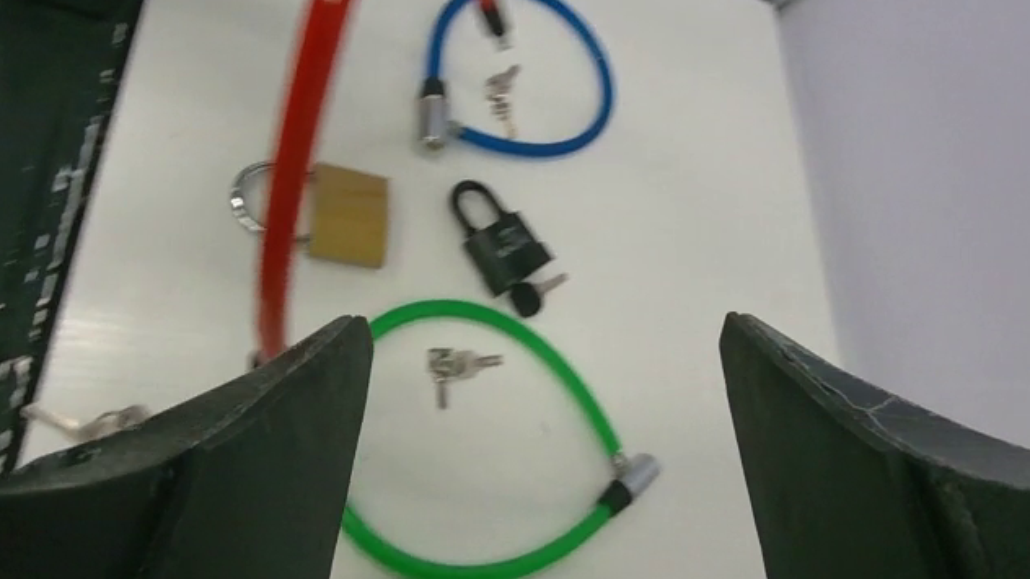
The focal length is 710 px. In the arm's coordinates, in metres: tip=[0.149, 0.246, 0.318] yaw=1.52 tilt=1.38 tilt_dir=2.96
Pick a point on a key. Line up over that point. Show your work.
Key: at (525, 294)
Going straight down, the gripper lands at: (227, 484)
Gap right in the image ≈ 0.184 m
Gap up in the image ≈ 0.152 m
Image right, in the arm's axes = (cos(yaw), sin(yaw)) = (cos(1.52), sin(1.52)) = (0.051, 0.999)
Image up, in the arm's axes = (-sin(yaw), cos(yaw)) = (-0.999, 0.051)
Move = gap right · image right + gap up · image up = 0.184 · (0.051, 0.999) + 0.152 · (-0.999, 0.051) = (-0.142, 0.192) m
New position = tip + move = (0.149, 0.246) + (-0.142, 0.192) = (0.007, 0.438) m
Length of the move = √((-0.142)² + 0.192²) = 0.239 m
Lined up already (within 0.02 m)? 0.239 ≥ 0.02, so no
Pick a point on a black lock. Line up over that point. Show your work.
Black lock: at (507, 253)
Going straight down, the gripper lands at: (227, 484)
Gap right in the image ≈ 0.157 m
Gap up in the image ≈ 0.172 m
Image right, in the arm's axes = (cos(yaw), sin(yaw)) = (cos(1.52), sin(1.52)) = (0.051, 0.999)
Image up, in the arm's axes = (-sin(yaw), cos(yaw)) = (-0.999, 0.051)
Move = gap right · image right + gap up · image up = 0.157 · (0.051, 0.999) + 0.172 · (-0.999, 0.051) = (-0.164, 0.166) m
New position = tip + move = (0.149, 0.246) + (-0.164, 0.166) = (-0.015, 0.412) m
Length of the move = √((-0.164)² + 0.166²) = 0.233 m
Lined up already (within 0.02 m)? 0.233 ≥ 0.02, so no
